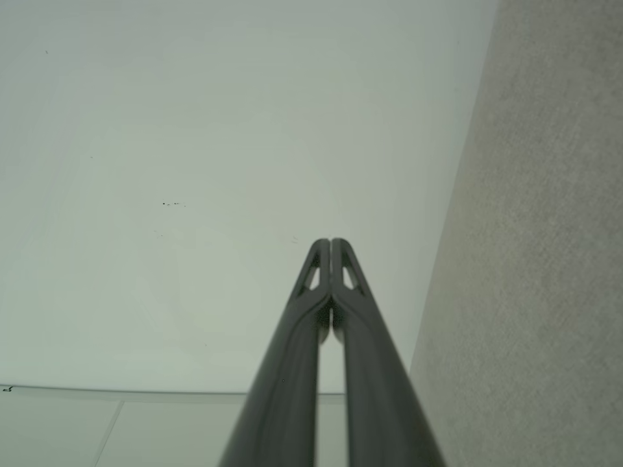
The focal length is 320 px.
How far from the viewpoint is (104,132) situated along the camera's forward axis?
22.32 inches

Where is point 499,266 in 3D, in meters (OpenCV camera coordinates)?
(0.153, 0.027, 0.250)

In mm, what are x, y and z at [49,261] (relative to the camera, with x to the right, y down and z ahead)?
(-575, 61, 705)

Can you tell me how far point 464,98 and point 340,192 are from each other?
0.264 m

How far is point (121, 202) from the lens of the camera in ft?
2.039

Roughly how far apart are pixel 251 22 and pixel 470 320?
50.6 centimetres

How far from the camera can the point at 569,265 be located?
0.173 m

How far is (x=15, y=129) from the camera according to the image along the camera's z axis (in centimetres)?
56.3

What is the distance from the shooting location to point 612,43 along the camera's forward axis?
0.463 feet

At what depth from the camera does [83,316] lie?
2.596 feet

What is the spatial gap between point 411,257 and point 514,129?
451 mm

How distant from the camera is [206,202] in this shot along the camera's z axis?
61.7 cm

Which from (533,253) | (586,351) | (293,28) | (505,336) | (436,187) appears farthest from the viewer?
(436,187)

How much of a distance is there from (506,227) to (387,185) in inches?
14.59

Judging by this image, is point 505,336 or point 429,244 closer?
point 505,336

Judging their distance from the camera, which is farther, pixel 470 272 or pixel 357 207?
pixel 357 207

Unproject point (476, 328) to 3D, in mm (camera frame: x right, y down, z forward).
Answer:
(156, 90, 292)

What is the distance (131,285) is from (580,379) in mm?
794

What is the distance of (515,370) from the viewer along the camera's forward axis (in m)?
0.227

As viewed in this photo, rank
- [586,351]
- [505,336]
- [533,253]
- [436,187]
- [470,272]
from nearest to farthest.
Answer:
[586,351], [533,253], [505,336], [470,272], [436,187]

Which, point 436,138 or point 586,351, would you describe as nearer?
point 586,351

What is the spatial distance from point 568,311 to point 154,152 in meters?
0.624

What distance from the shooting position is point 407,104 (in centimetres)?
51.5
